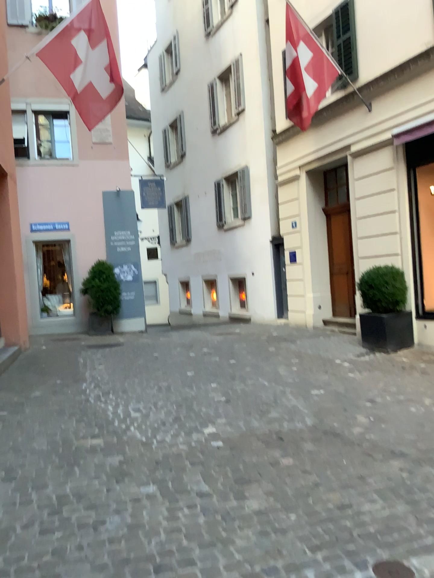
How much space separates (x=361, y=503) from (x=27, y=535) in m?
1.86

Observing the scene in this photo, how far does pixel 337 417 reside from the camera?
14.8 feet

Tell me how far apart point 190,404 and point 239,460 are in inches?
61.8

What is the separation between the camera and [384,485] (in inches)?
121

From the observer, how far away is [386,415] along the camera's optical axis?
4.55 meters

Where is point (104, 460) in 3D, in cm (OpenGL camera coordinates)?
(-80, -128, -346)

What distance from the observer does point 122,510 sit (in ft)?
8.90

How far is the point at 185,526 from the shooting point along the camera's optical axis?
8.33ft

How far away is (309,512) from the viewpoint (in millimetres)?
2723

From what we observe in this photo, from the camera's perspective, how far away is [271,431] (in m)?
4.14

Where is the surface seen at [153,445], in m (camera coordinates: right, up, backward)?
(-0.49, -1.28, -3.80)

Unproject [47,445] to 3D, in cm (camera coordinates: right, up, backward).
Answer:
(-132, -128, -379)

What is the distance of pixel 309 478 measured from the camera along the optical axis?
3182mm

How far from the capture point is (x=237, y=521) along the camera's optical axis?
8.54 feet
